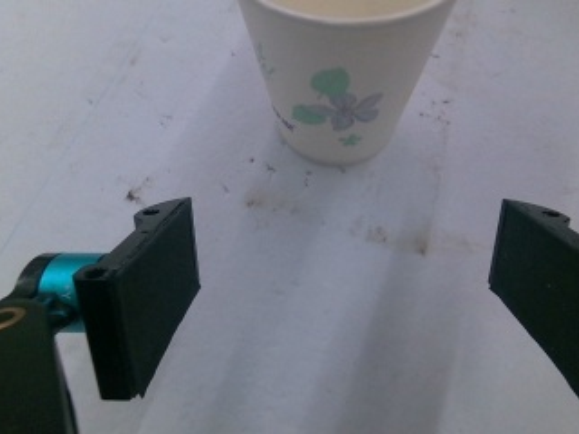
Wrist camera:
Query: camera distance: the paper cup seen at column 344, row 76 less than the spot at column 272, row 377? (Y/N)
Result: Y
Query: Which of the spot at column 131, row 230 and the spot at column 572, row 404 is at the front, depth-wise? Reply in plain English.
Result: Between the spot at column 131, row 230 and the spot at column 572, row 404, the lens is nearest to the spot at column 572, row 404.
Query: Taking depth into account, what's the distance between the spot at column 131, row 230 and the paper cup seen at column 344, row 76 in centimeters? Reply in plain English.
Result: The direct distance between the spot at column 131, row 230 and the paper cup seen at column 344, row 76 works out to 10.4cm.
